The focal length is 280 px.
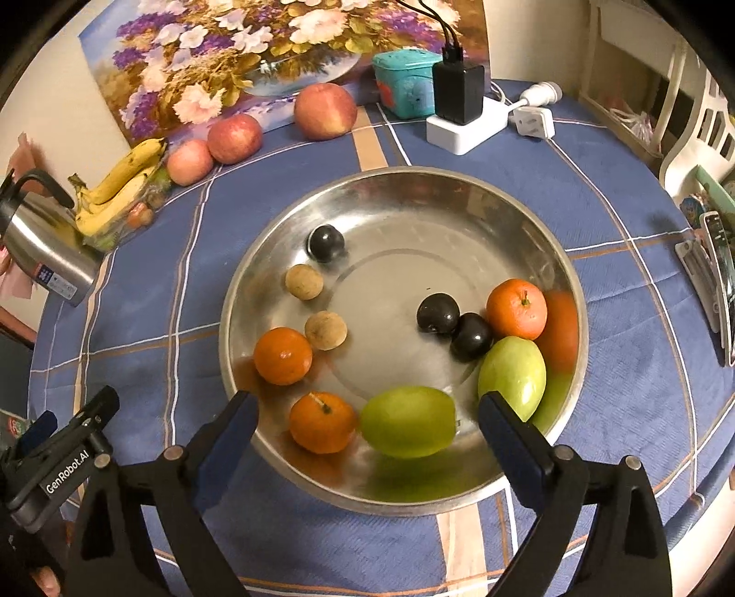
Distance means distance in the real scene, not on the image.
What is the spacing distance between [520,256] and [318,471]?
0.615 feet

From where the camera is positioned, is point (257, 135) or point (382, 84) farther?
point (257, 135)

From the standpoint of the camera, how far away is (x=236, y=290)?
6.99 inches

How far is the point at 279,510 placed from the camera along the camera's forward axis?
141mm

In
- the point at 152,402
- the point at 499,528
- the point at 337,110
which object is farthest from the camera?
the point at 337,110

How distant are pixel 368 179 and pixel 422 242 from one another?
65 mm

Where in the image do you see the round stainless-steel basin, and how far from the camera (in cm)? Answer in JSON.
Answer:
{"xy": [577, 294], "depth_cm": 13.5}

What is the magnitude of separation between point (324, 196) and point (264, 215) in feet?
0.254

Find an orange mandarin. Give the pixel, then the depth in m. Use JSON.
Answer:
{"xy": [517, 309], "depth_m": 0.141}

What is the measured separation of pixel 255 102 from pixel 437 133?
10.34 inches

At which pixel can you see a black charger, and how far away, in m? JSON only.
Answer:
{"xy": [464, 120], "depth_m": 0.215}

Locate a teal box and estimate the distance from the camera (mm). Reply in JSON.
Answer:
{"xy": [404, 83], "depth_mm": 238}

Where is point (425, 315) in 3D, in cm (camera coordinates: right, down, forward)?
(3.5, 0.0, 16.5)

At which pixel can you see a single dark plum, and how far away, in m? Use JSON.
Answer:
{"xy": [326, 244], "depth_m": 0.196}

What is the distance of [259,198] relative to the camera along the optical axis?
25.9cm

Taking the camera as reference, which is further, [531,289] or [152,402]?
[152,402]

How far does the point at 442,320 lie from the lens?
0.158m

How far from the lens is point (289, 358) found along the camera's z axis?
0.156 metres

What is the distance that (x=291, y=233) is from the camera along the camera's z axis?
0.668 feet

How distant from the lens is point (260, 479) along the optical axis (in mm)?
153

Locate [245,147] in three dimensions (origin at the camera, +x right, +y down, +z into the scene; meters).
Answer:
(-0.153, -0.214, 0.288)

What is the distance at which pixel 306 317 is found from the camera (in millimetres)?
195
